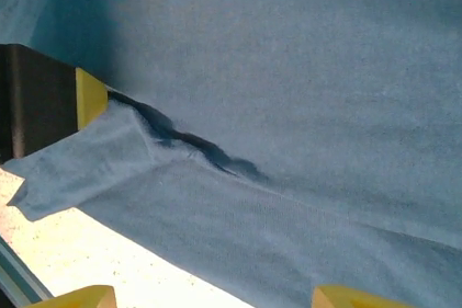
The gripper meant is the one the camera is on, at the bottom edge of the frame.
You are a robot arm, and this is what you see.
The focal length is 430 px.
> Horizontal alignment with the blue shirt @ 348,98 requires moving which way, left or right?
Right
> How far does the hand need to go straight ahead to be even with the blue shirt @ 348,98? Write numbers in words.
Thirteen centimetres
